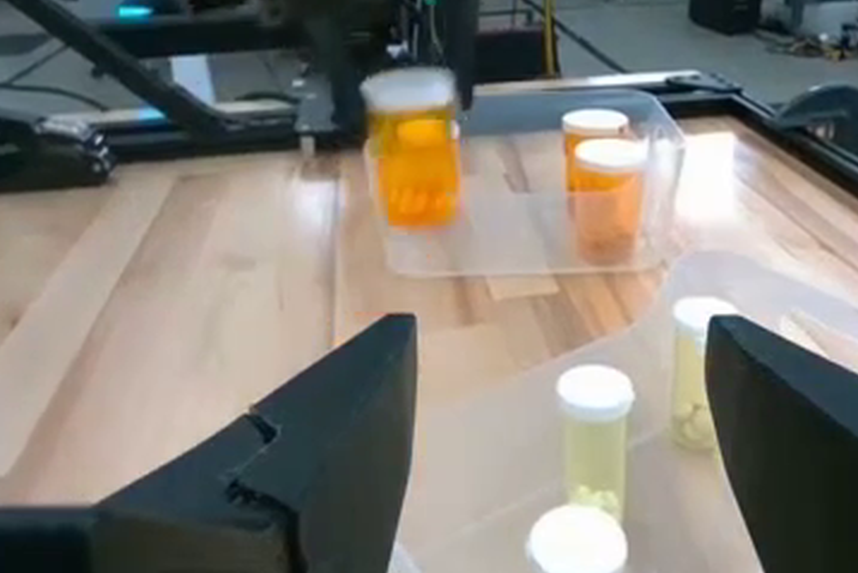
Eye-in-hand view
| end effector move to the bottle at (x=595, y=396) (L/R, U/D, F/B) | 2.5 centimeters right, 10.3 centimeters down, 14.0 centimeters forward |
